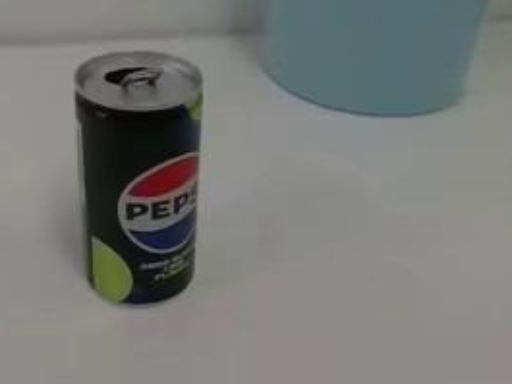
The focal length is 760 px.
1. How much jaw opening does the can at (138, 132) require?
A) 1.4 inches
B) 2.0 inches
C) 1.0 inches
B
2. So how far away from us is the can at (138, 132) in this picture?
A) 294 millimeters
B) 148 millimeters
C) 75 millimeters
A
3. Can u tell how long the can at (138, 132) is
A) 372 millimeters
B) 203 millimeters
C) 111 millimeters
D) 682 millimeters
C
